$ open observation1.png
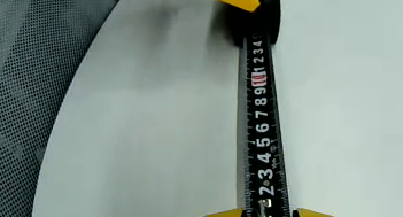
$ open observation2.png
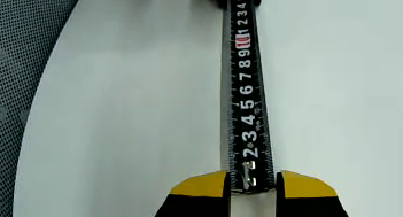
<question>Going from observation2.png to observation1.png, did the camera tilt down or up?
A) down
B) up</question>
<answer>B</answer>
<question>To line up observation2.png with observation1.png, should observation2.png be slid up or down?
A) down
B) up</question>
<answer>A</answer>
